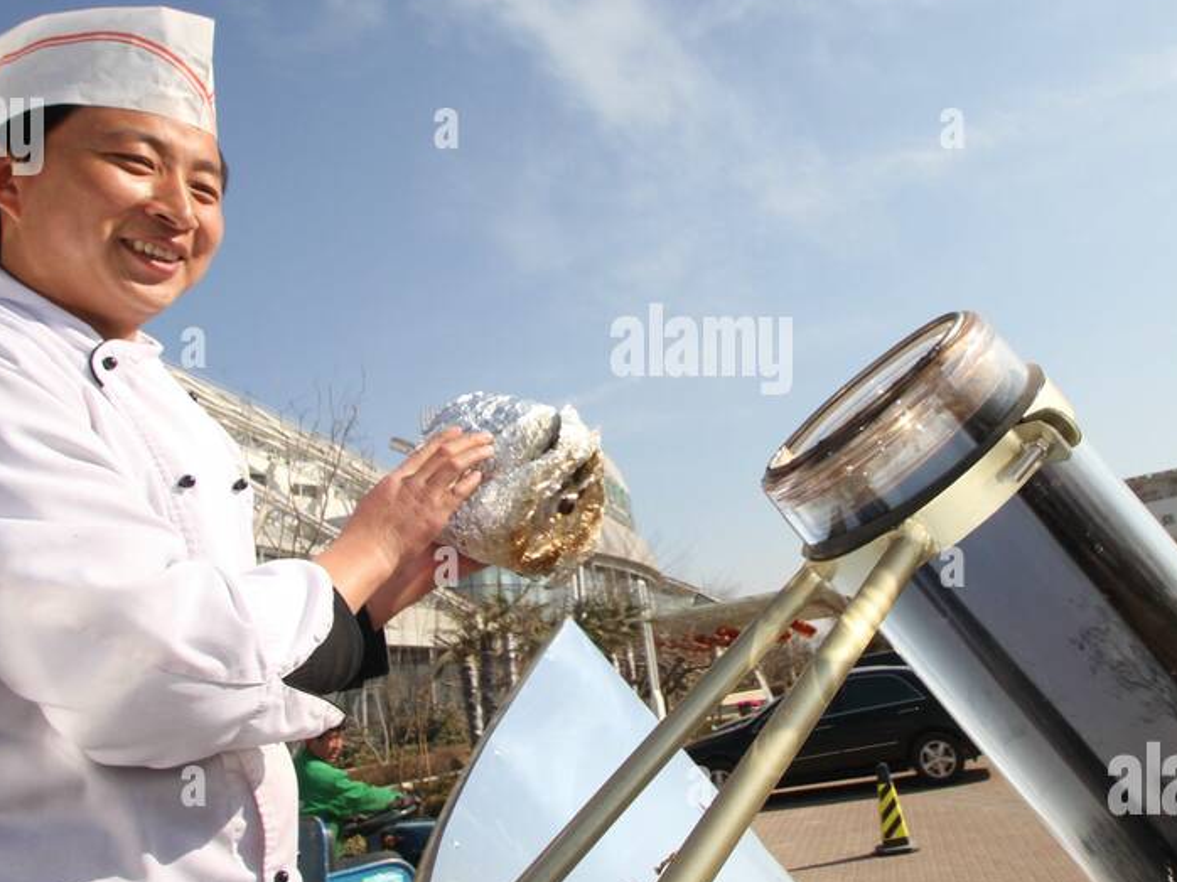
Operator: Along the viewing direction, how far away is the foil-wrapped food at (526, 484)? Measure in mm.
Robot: approximately 1260 mm
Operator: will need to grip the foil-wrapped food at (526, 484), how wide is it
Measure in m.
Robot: approximately 0.165 m
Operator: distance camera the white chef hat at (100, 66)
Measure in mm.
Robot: approximately 1269 mm
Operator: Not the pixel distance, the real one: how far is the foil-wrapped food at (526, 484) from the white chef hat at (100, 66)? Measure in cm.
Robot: approximately 56.5 cm
